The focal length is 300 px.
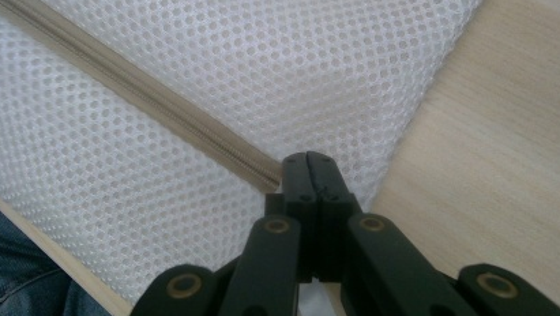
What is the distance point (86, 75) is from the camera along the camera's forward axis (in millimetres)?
133

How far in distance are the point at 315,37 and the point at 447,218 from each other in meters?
0.083

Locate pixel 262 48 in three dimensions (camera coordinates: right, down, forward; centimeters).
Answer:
(-0.7, -4.4, 11.8)

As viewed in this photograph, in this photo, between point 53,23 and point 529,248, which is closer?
point 529,248

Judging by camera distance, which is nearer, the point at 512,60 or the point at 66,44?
the point at 512,60

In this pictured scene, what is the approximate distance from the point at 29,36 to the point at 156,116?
3.07 inches

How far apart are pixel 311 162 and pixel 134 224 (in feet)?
0.268

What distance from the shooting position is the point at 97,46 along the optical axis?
0.133m

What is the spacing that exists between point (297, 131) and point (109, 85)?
0.090 m

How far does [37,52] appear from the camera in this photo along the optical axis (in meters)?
0.136

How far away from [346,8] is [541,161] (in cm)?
8.8

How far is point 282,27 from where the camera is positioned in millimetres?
119

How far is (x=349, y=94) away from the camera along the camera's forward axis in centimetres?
11.3

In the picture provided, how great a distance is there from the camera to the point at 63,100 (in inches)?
5.13

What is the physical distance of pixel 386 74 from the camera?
0.112 m

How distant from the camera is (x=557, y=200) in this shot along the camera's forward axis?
9.9 cm

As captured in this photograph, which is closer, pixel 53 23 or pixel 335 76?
pixel 335 76

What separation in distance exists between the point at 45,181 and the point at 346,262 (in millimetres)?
133

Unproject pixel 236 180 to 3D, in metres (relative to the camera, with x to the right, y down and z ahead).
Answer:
(-0.015, 0.008, 0.102)

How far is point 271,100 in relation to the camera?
108 mm

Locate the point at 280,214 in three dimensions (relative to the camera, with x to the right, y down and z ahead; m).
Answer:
(0.000, 0.015, 0.077)
